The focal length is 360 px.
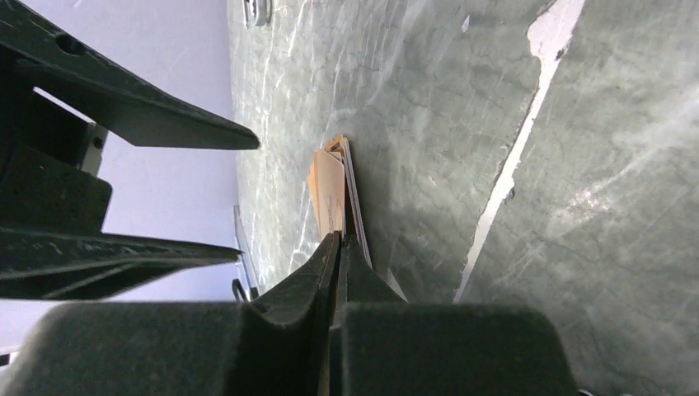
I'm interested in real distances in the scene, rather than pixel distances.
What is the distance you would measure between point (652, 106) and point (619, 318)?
0.038 metres

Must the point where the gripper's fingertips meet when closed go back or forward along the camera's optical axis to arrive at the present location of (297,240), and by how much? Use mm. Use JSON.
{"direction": "forward", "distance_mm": 132}

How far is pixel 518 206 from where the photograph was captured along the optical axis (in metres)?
0.083

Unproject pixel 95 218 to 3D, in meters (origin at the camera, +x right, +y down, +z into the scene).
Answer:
(-0.132, 0.011, 0.179)

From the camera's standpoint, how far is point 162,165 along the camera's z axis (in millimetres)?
594

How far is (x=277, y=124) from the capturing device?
0.294m

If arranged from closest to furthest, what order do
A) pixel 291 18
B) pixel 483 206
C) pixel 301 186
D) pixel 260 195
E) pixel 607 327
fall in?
1. pixel 607 327
2. pixel 483 206
3. pixel 291 18
4. pixel 301 186
5. pixel 260 195

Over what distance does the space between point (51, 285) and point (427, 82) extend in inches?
6.71

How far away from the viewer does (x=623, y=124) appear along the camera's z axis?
0.199ft

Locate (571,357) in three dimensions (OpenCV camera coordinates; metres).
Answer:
(0.046, 0.034, 0.075)

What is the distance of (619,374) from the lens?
0.218 feet

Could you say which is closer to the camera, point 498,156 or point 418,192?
point 498,156

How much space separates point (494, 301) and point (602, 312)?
0.029 m

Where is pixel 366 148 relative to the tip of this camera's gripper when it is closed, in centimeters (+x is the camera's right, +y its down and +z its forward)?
(1.0, -3.9, 0.1)

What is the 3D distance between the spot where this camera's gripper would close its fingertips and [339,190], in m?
0.024

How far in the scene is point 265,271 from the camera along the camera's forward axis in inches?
18.05

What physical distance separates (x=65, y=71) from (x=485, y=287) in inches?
6.72

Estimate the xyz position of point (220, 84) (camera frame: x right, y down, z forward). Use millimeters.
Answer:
(-211, -174, 555)

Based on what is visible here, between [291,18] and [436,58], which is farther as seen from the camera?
[291,18]

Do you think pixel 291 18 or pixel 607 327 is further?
pixel 291 18

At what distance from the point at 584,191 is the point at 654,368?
0.106 feet

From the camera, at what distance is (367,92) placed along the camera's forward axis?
0.144m

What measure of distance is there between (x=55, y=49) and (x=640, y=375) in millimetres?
203

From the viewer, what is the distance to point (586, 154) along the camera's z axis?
0.220 ft

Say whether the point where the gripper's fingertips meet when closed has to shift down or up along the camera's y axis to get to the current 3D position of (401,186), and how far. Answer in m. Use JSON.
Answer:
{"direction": "up", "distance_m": 0.022}

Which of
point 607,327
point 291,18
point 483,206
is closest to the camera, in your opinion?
point 607,327

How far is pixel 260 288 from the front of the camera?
527 mm
